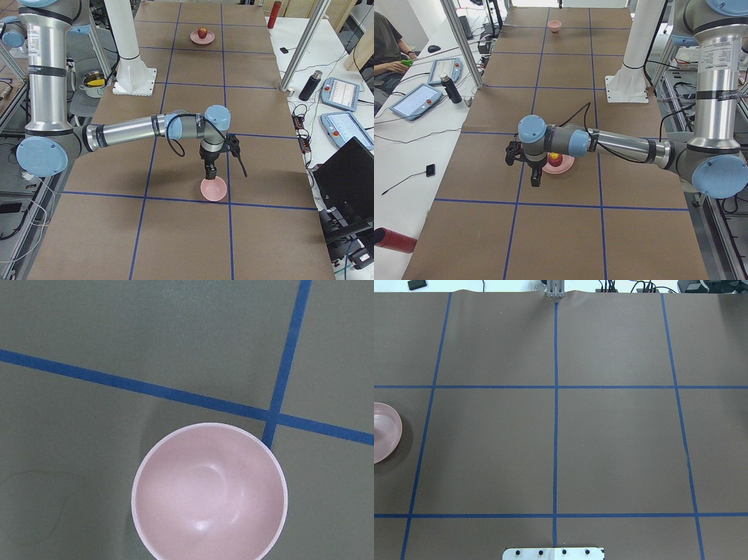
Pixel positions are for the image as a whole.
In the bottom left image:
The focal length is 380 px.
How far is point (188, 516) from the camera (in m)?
0.347
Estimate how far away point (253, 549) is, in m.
0.312
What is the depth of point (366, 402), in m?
0.356
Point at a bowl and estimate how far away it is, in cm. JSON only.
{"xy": [208, 501], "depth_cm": 34.9}
